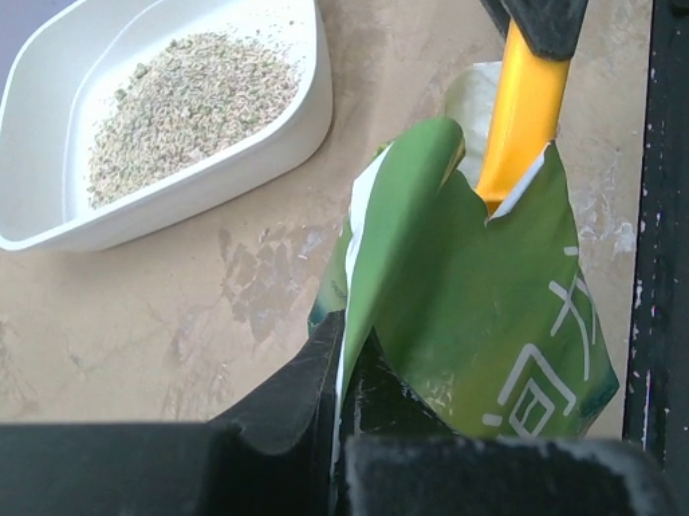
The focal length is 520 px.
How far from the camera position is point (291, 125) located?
38.3 centimetres

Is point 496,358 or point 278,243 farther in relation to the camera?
point 278,243

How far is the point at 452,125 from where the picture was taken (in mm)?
118

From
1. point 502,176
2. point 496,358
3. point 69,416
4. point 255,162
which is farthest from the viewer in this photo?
point 69,416

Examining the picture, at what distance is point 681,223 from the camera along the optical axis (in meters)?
0.309

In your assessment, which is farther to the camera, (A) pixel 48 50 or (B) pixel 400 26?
(A) pixel 48 50

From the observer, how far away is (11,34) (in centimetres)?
68.1

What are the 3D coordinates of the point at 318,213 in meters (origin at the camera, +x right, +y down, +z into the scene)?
(-0.021, -0.037, 0.436)

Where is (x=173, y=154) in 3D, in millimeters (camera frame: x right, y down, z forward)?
(-164, -100, 511)

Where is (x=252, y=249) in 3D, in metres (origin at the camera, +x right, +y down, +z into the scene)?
(-0.078, -0.007, 0.454)

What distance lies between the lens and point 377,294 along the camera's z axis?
0.109m

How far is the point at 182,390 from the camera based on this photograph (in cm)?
44.3

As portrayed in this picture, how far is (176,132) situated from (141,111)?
2.37 inches

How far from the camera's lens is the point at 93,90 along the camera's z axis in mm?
612

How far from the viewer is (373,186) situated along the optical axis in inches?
4.68

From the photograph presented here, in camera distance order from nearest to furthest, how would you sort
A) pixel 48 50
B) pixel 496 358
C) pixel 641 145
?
pixel 496 358
pixel 641 145
pixel 48 50

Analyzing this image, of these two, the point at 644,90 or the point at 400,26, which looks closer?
the point at 644,90

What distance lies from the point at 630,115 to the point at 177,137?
0.397 meters

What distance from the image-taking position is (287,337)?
1.357ft

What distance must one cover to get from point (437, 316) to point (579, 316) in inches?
2.32

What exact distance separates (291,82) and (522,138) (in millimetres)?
355

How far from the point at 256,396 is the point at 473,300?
3.12 inches

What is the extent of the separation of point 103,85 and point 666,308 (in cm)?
60.8
